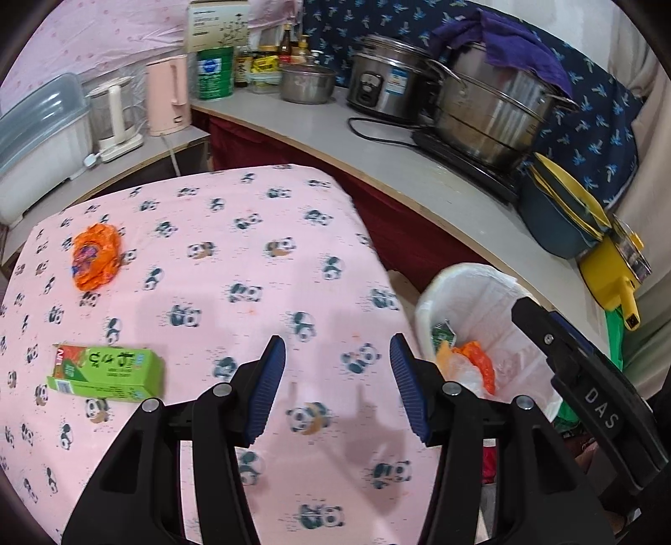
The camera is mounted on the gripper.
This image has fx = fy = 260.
- Quick one: depth of the steel stockpot near (495,113) in cm?
- About 37.7 centimetres.
- Which one's further back, the pink kettle near (168,94) or the green tin near (215,72)?
- The green tin.
- How far from the camera would you say the surface at (530,128) is in cm?
- About 37.5 centimetres.
- What's the depth of the rice cooker near (386,88) in this frame in cm?
- About 56.9 centimetres.
- Farther one, the surface at (171,311) or the surface at (283,412)?
- The surface at (171,311).
- How far is the surface at (139,211) from me, looking through this camera in cm?
- About 31.6 centimetres.
- Farther one, the surface at (307,334) or the surface at (266,262)?
- The surface at (266,262).
- Estimate the distance that separates the surface at (171,311) and the rice cooker near (386,88). Report lengths in cm.
- About 71.3 centimetres.
